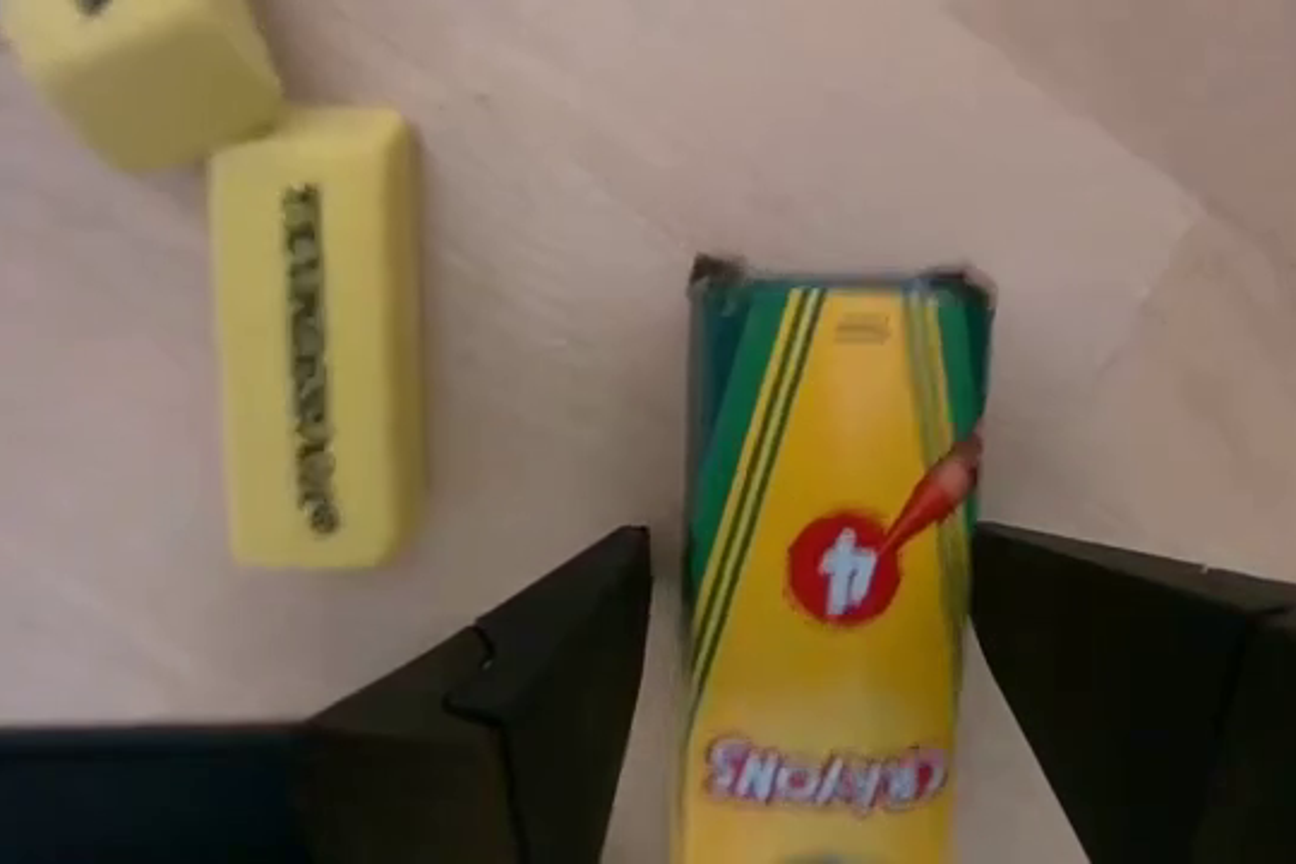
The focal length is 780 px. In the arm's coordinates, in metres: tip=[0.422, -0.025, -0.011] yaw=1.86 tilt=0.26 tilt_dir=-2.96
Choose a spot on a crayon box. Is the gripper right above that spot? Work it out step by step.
Crayon box: pixel (834, 598)
Where the gripper would land: (822, 562)
Offset right in the image ≈ 0.000 m
Offset up in the image ≈ 0.000 m
Image right, in the arm's axes = (cos(yaw), sin(yaw)) = (cos(1.86), sin(1.86)) = (-0.285, 0.958)
Image up, in the arm's axes = (-sin(yaw), cos(yaw)) = (-0.958, -0.285)
Move = offset right × image right + offset up × image up = 0.000 × (-0.285, 0.958) + 0.000 × (-0.958, -0.285) = (0.000, 0.000) m
Goal = tip + move = (0.422, -0.025) + (0.000, 0.000) = (0.422, -0.025) m
Distance to move = √(0.000² + 0.000²) = 0.000 m
Lined up (within 0.02 m)? 0.000 < 0.02, so yes
